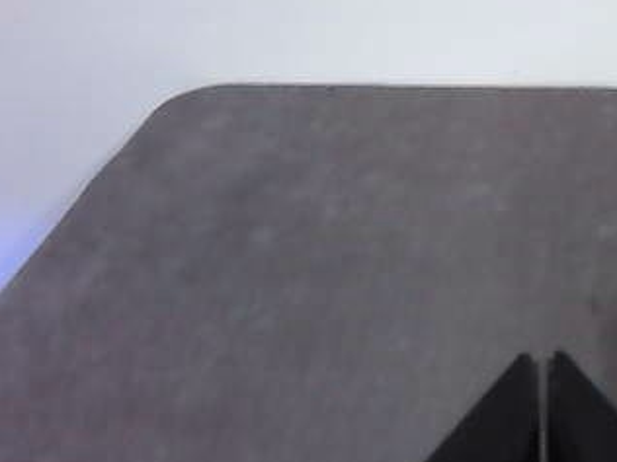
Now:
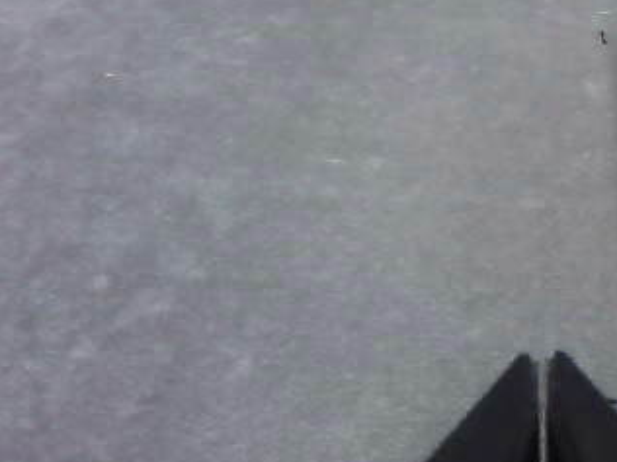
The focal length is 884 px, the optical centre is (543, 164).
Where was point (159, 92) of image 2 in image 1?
[184, 398]
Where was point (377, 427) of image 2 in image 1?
out of view
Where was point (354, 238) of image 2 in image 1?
out of view
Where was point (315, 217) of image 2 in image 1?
out of view
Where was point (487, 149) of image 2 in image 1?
out of view
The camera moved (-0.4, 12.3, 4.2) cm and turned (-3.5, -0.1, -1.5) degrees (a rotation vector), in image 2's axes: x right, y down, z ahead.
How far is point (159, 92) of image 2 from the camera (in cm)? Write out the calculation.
Match in image 1: (184, 398)
Lens distortion: small
Without the rotation = (184, 398) rotated by (3.5, 0.1, 1.5) degrees = (186, 332)
Shift in y = 332 − 92 = 240 px
Pixels from centre = 332 − 164 = 168 px
Depth = (focal length × move down − pixels from centre × move ahead) / shift = (884 × 12.3 − 168 × 4.2) / 240 = (10873.2 − 705.6) / 240 = 10167.6 / 240 = 42.4 cm
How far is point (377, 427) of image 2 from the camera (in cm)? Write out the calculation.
Match in image 1: out of view, so can't triangulate
Depth by eye ≈ 26.3 cm
